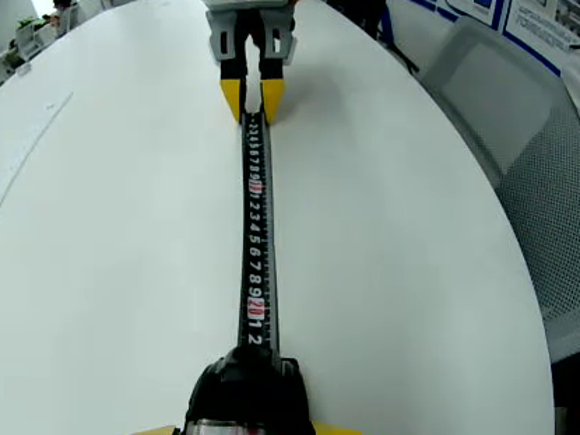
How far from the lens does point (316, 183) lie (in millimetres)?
254

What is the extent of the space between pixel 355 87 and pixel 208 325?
0.355 metres

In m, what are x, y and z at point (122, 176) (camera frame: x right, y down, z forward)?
(-0.162, -0.048, 0.260)

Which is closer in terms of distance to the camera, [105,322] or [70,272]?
[105,322]

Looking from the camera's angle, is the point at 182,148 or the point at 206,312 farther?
the point at 182,148

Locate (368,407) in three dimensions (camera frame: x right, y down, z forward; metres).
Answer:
(0.051, 0.111, 0.148)

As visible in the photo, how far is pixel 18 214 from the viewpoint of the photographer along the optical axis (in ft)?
0.771

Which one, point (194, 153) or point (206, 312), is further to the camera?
point (194, 153)

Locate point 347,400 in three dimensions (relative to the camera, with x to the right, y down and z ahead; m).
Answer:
(0.038, 0.106, 0.150)

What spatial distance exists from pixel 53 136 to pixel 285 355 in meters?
0.436

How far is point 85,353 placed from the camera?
0.507ft

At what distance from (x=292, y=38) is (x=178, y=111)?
0.531ft

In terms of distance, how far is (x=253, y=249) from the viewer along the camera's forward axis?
0.671 ft

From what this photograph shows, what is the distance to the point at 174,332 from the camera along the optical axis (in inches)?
6.70

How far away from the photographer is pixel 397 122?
33.1cm

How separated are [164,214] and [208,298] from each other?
87 millimetres

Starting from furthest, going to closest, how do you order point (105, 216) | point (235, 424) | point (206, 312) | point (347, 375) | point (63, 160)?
1. point (63, 160)
2. point (105, 216)
3. point (206, 312)
4. point (347, 375)
5. point (235, 424)

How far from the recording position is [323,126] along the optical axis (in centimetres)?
31.0

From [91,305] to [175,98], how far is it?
0.934ft

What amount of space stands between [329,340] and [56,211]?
28.3 centimetres

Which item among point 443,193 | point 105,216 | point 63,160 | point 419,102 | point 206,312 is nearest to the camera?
point 206,312

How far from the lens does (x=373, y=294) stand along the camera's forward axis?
19.5 centimetres

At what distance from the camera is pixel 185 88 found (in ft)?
1.210
